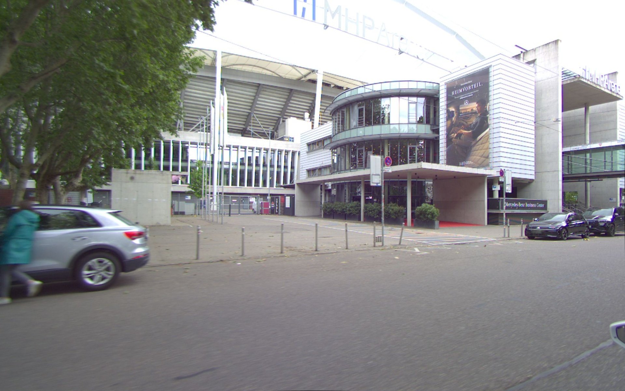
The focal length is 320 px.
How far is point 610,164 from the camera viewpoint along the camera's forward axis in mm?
39098

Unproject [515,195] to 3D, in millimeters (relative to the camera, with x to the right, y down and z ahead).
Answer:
(21707, -302, 34755)

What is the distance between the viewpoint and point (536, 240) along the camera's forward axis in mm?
15079

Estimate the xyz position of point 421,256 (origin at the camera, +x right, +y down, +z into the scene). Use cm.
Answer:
(328, 174, 990)

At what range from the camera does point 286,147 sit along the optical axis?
66719 millimetres

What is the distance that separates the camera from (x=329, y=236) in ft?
51.9

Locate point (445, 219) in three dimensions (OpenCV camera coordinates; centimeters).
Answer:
(1245, 198, 3048)

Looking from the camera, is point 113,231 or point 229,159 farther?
point 229,159

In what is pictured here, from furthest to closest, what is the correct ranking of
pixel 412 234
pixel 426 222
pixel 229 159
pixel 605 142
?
pixel 229 159 → pixel 605 142 → pixel 426 222 → pixel 412 234

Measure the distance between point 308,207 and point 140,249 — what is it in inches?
1377

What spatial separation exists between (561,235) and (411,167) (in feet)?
33.7

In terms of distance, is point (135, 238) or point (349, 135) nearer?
point (135, 238)

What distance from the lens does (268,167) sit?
65.6 meters

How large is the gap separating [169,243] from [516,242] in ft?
48.5

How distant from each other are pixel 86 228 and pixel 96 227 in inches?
6.0

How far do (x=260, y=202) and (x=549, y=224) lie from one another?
33914 millimetres

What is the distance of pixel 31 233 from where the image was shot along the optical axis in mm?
5317

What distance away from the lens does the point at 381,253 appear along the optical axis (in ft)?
35.5

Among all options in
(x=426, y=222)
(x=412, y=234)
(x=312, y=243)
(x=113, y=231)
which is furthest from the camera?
(x=426, y=222)

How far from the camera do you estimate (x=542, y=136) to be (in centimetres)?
3250

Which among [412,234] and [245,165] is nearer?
[412,234]

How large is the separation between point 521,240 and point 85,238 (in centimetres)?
1680

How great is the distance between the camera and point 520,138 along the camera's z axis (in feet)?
98.5
